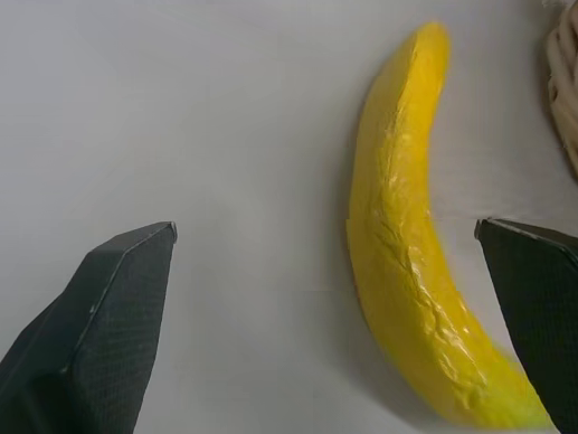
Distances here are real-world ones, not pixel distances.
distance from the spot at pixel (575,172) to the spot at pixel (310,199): 0.13 meters.
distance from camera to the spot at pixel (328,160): 0.16 meters.
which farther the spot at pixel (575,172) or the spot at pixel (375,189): The spot at pixel (575,172).
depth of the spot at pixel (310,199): 0.16 meters.
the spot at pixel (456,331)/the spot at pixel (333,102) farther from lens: The spot at pixel (333,102).
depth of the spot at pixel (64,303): 0.06 meters.
